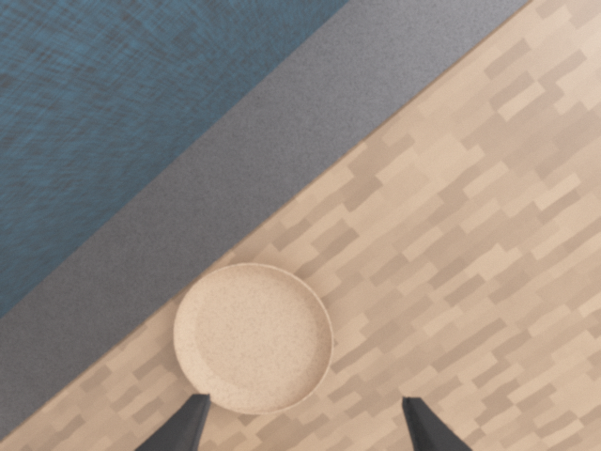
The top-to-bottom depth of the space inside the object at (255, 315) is 0.013 m.
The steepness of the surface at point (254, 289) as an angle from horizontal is 0°.
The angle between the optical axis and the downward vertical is 11°.
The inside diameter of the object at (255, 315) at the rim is 0.132 m.
